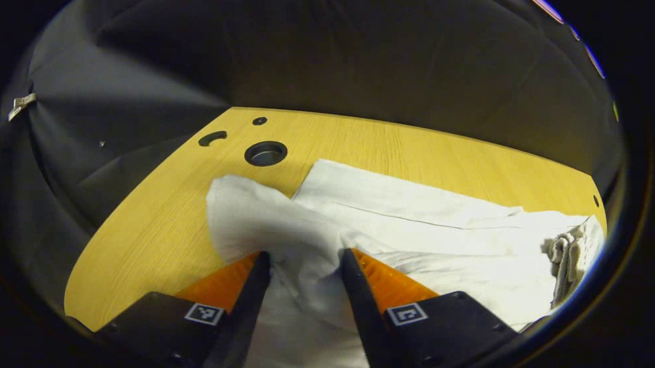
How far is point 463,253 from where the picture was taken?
14.2cm

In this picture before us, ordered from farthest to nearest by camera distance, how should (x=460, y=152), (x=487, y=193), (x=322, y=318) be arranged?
(x=460, y=152), (x=487, y=193), (x=322, y=318)

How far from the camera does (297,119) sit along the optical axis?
317 millimetres

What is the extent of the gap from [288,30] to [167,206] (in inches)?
10.67

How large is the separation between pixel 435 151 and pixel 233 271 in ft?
0.930

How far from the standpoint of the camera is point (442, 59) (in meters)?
0.189

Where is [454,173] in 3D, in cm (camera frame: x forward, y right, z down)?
(23.1, 16.0, -1.1)

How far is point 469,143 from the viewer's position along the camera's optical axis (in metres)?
0.291

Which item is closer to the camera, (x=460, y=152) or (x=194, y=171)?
(x=194, y=171)

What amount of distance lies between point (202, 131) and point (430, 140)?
36.0cm

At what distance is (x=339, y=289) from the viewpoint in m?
0.123

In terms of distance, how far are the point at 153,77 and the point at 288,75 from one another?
26.9cm

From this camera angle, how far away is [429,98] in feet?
0.823

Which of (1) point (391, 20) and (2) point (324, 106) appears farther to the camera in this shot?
(2) point (324, 106)

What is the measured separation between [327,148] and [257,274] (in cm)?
19.3

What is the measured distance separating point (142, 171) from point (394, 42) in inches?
22.54

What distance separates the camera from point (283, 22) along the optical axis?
0.179 meters

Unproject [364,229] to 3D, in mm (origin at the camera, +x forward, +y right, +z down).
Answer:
(164, 30, 42)

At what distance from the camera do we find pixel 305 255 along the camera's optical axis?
13.7 centimetres

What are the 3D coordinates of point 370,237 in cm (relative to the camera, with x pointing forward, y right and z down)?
(15.8, 3.4, 4.8)

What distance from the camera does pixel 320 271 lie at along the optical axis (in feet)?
0.426

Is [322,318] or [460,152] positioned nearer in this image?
[322,318]

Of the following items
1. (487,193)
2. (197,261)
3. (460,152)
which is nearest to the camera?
(197,261)
